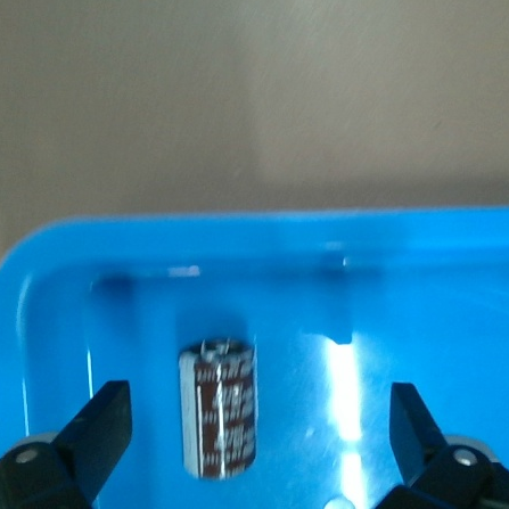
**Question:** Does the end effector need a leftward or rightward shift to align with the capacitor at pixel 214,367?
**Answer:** Should be left.

